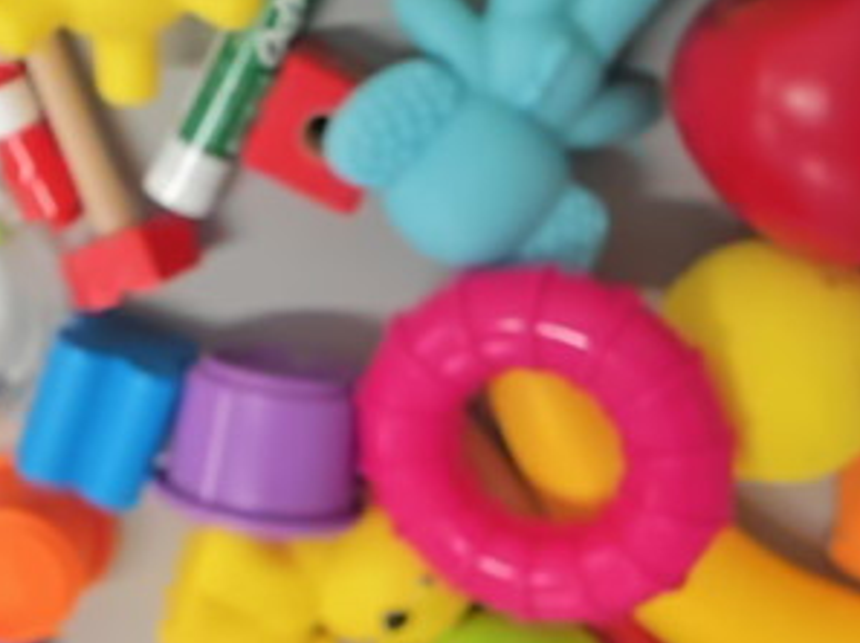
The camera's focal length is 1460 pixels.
[INFO] the purple cup at (262, 450) physical width (inches): 1.9
[INFO] depth to the purple cup at (262, 450) (inches): 14.7
[INFO] distance the red apple at (852, 108) to the purple cup at (262, 450) (inches): 6.4
